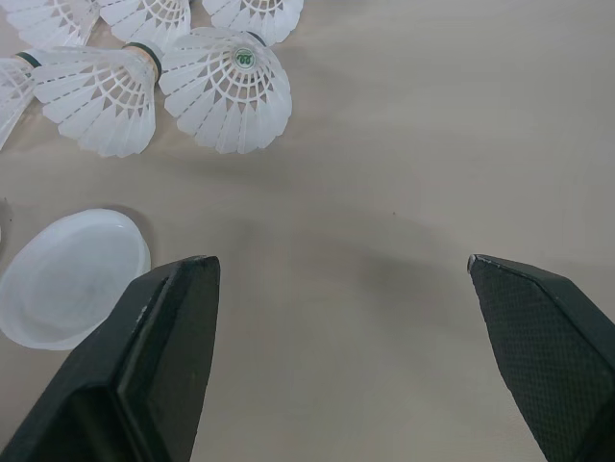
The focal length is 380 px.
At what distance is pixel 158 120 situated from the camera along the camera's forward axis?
197 millimetres

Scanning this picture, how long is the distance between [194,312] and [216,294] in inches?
0.77

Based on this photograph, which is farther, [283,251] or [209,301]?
[283,251]

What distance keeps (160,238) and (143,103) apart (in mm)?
84

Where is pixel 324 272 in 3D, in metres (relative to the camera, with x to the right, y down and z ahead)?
(0.006, 0.015, 0.134)

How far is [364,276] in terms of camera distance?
0.13m

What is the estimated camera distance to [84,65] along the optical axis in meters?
0.19

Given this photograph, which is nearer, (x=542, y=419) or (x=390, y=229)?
(x=542, y=419)

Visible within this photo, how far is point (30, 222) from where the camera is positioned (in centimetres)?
18.1

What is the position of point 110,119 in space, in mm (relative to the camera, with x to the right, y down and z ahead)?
(-105, -59, 197)

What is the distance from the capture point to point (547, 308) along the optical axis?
0.227 ft

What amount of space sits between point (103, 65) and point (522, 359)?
0.22 m

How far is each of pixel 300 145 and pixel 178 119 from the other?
0.06m

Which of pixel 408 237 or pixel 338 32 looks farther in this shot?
pixel 338 32

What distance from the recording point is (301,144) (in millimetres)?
174

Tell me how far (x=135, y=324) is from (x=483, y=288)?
0.259 ft

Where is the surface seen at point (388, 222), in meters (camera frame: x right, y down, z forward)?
(0.030, -0.003, 0.141)

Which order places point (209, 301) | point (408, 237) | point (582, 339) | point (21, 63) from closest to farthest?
point (582, 339) < point (209, 301) < point (408, 237) < point (21, 63)

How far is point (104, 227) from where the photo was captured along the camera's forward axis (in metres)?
0.17

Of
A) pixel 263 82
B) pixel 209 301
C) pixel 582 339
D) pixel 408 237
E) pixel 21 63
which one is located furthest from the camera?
pixel 21 63

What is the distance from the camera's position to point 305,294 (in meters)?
0.13

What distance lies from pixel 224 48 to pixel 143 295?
0.15 m

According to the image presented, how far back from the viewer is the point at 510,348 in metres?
0.08
